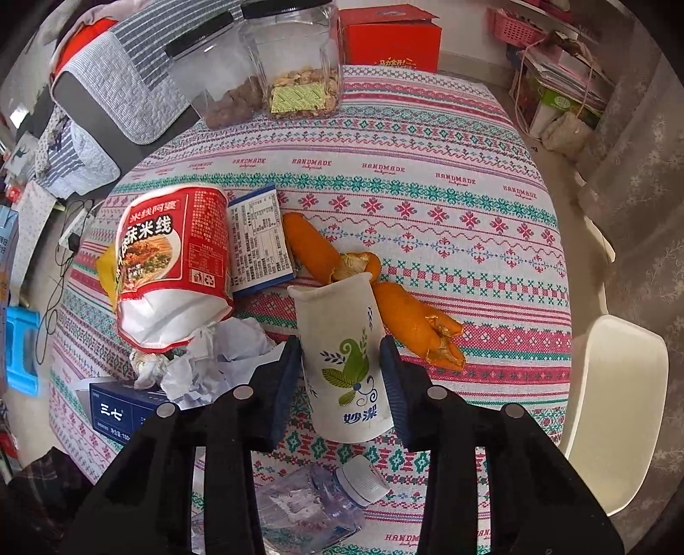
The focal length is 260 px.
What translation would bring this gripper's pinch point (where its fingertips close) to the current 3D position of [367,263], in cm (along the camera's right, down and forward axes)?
(1.5, -4.7, 4.5)

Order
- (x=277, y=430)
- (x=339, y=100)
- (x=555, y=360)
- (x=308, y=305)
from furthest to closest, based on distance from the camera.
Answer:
(x=339, y=100) > (x=555, y=360) > (x=308, y=305) > (x=277, y=430)

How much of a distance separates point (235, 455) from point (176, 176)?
1.084 ft

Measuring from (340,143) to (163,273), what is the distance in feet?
0.690

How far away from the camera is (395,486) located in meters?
0.137

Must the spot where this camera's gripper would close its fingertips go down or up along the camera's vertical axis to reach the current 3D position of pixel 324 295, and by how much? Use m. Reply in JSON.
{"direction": "up", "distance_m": 0.029}

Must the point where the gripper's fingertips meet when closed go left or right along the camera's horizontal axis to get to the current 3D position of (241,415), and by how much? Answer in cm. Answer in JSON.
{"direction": "left", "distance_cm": 3.1}

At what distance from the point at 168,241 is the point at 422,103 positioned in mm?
319

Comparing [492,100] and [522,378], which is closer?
[522,378]

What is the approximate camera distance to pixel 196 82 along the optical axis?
0.715 feet

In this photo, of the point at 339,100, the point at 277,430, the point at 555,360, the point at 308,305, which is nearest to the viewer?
the point at 277,430

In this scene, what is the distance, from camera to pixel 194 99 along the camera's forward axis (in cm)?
24.6

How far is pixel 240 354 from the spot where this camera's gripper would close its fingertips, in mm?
70

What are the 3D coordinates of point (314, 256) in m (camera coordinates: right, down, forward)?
(-0.019, -0.015, 0.185)

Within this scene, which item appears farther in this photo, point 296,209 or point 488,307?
point 296,209

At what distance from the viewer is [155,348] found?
0.162 meters

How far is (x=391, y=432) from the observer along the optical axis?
0.504 feet

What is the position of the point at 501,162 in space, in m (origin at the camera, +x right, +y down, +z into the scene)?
(0.172, -0.126, 0.226)

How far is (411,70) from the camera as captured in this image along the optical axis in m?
0.294

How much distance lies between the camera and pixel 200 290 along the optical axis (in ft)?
0.458

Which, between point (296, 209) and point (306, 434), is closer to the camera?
point (306, 434)

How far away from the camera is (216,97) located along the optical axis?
0.813 feet

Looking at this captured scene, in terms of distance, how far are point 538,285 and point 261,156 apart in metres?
0.297

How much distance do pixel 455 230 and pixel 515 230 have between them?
62 millimetres

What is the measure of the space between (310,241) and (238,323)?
0.254 feet

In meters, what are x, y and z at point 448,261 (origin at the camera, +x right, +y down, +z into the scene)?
(0.082, -0.013, 0.193)

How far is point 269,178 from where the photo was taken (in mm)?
245
